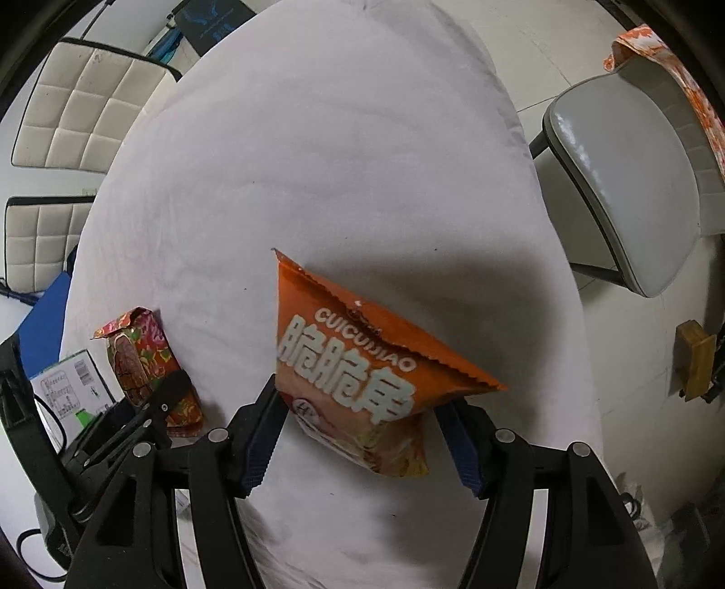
1. Give me the depth of the spot at (272,252).
13.0 centimeters.
2. Is the spot at (548,429) less than 6 centimeters away from where the picture was taken?
No.
3. Checking: how far is the spot at (392,508) from my camera right now?
15.6 centimeters.
